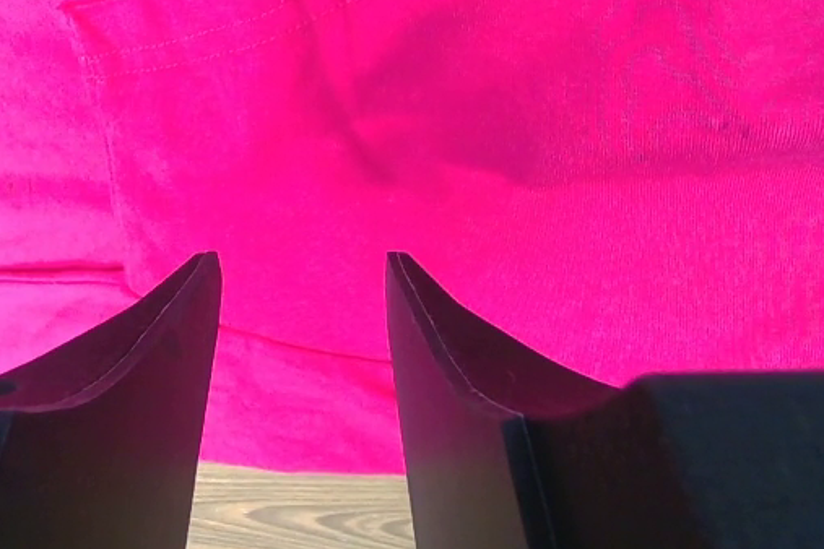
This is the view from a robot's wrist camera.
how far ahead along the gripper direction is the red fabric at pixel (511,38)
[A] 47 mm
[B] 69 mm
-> [A] 47 mm
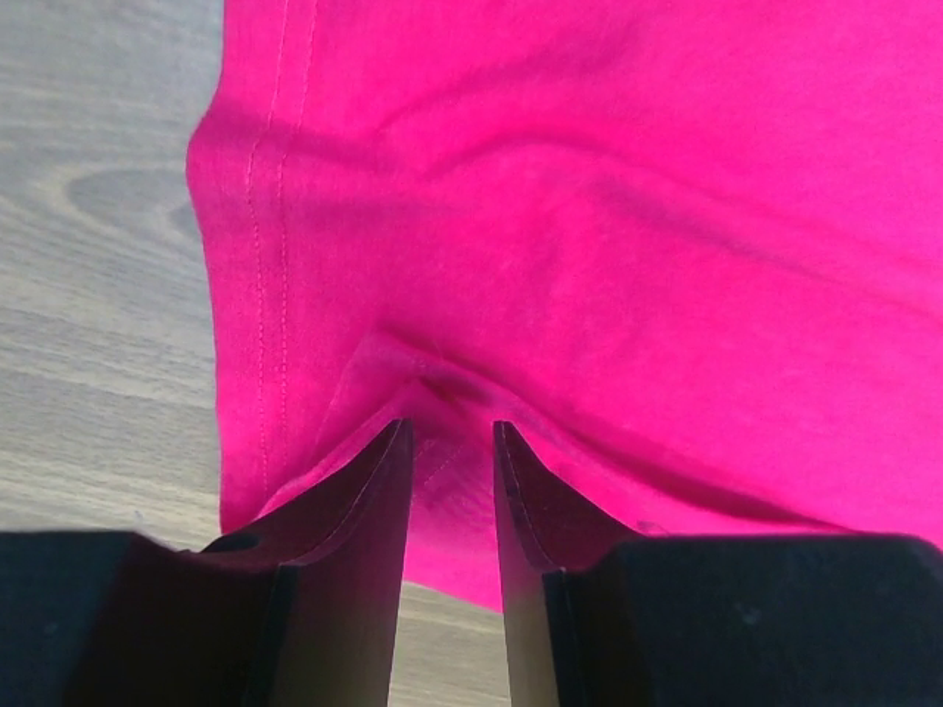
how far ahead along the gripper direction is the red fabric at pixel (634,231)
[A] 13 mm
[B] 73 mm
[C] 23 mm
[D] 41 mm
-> [D] 41 mm
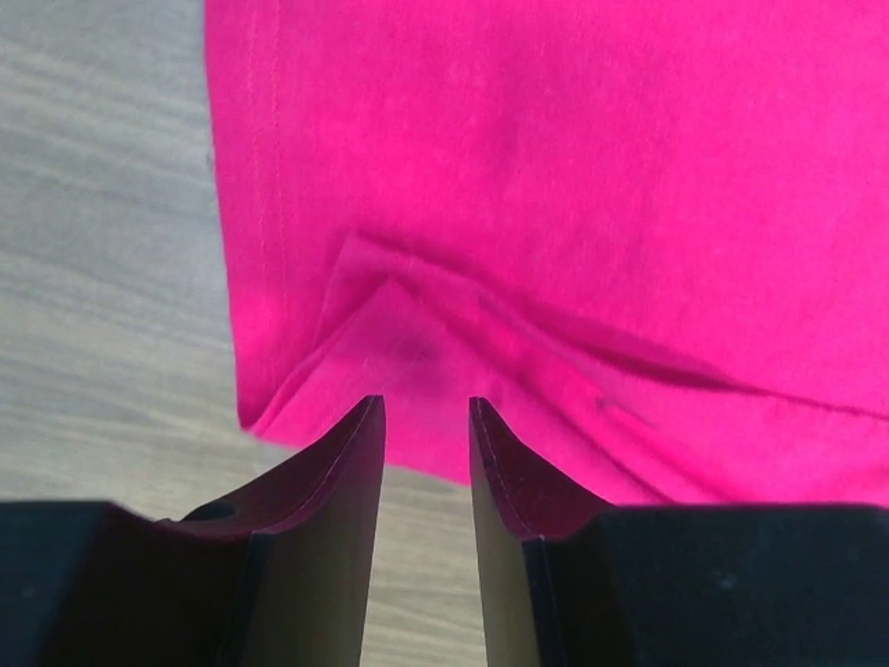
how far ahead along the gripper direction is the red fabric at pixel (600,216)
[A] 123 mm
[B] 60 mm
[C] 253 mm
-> [B] 60 mm
